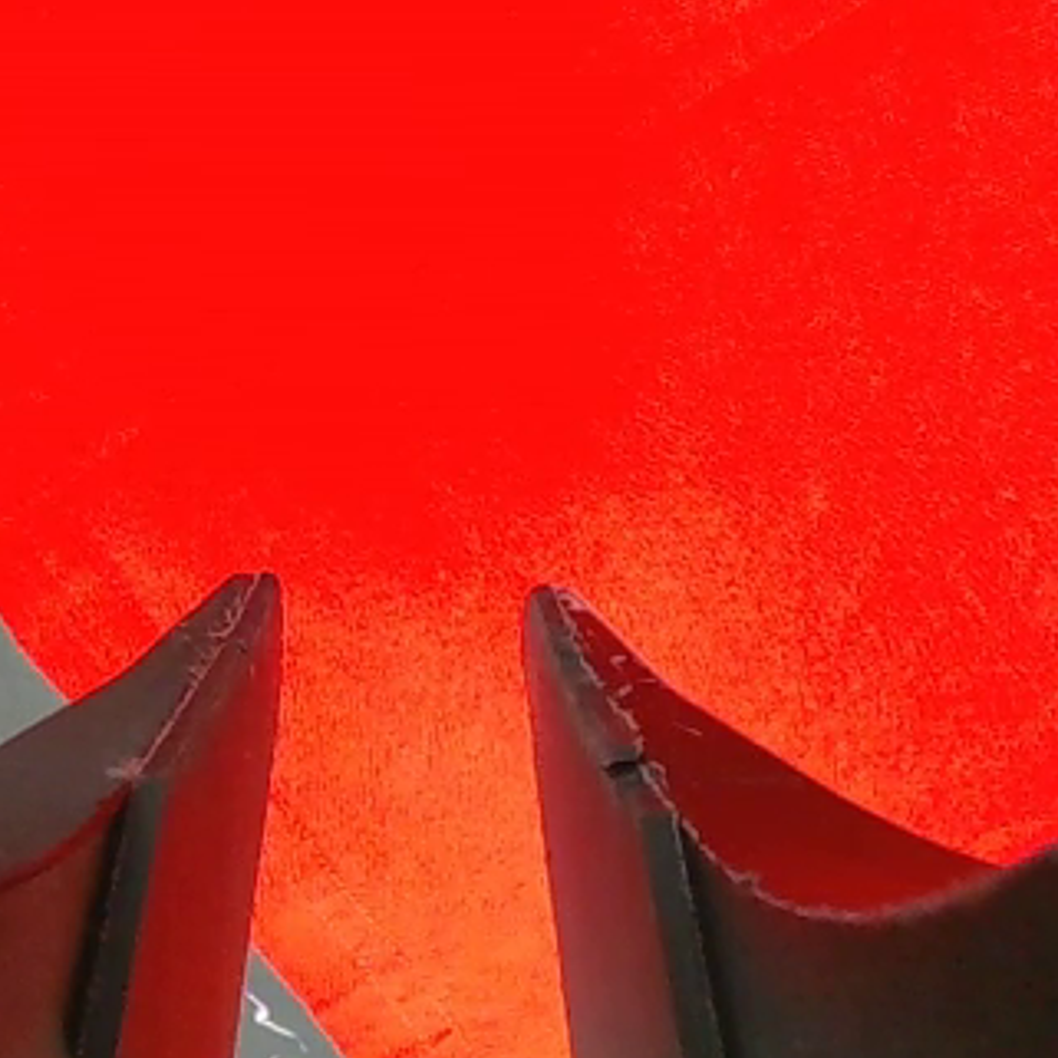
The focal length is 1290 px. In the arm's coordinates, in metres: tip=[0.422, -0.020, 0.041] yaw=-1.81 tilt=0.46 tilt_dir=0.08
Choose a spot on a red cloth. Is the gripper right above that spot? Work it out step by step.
Red cloth: pixel (782, 153)
Going straight down, the gripper lands at: (435, 509)
Error right in the picture ≈ 0.040 m
Error up in the picture ≈ 0.050 m
Picture right, in the arm's axes = (cos(yaw), sin(yaw)) = (cos(-1.81), sin(-1.81)) = (-0.237, -0.972)
Picture up, in the arm's axes = (-sin(yaw), cos(yaw)) = (0.972, -0.237)
Move = error right * picture right + error up * picture up = 0.040 * (-0.237, -0.972) + 0.050 * (0.972, -0.237) = (0.039, -0.051) m
Goal = tip + move = (0.422, -0.020) + (0.039, -0.051) = (0.461, -0.071) m
Distance to move = sqrt(0.039^2 + (-0.051)^2) = 0.064 m
Lined up (within 0.02 m)? 0.064 >= 0.02, so no
